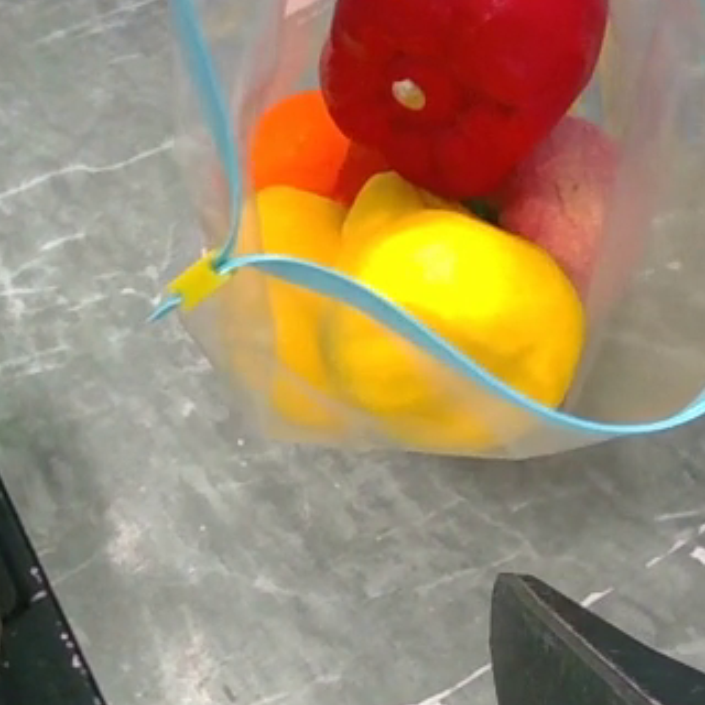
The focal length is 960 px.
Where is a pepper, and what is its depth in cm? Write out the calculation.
Pixel: (461, 49)
Edges: (320, 74), (591, 74)
Size in pixels = 591 - 320 = 271 px
Physical size ~ 7.0 cm
Distance = focal length * physical size / size in pixels = 960 * 7.0 / 271 = 24.8 cm
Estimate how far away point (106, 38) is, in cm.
55.6
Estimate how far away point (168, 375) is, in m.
0.482
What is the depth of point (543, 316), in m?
0.249
